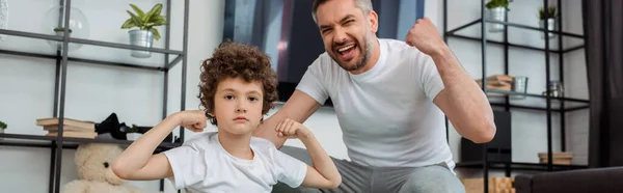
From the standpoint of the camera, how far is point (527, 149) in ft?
14.0

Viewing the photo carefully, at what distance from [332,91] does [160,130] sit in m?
0.72

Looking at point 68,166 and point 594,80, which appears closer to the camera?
point 68,166

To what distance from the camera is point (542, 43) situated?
441 centimetres

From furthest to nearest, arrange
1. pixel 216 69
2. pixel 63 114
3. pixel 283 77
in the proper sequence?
pixel 283 77 > pixel 63 114 > pixel 216 69

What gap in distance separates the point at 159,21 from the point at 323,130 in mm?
1038

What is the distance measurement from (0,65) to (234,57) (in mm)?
1674

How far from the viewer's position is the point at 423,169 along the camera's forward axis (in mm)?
1958

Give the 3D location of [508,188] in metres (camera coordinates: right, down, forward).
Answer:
(1.05, 0.49, 3.75)

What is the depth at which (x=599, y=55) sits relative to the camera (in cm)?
393

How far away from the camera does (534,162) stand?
429 cm

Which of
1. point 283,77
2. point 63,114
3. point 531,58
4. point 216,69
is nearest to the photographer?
point 216,69

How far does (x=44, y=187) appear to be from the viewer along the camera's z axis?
3.00 meters

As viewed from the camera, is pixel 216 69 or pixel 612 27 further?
pixel 612 27

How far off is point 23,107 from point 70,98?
0.64 feet

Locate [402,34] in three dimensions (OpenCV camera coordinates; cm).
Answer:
(49, -33, 374)

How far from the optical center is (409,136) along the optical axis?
6.75 ft

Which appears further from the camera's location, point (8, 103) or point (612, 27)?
point (612, 27)

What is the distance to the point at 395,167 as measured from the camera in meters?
2.04

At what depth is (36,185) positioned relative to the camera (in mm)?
2986

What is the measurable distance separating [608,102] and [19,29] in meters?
3.03

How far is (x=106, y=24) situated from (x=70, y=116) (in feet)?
1.48

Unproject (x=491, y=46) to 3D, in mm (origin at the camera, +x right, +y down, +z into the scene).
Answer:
(1089, -304, 4230)
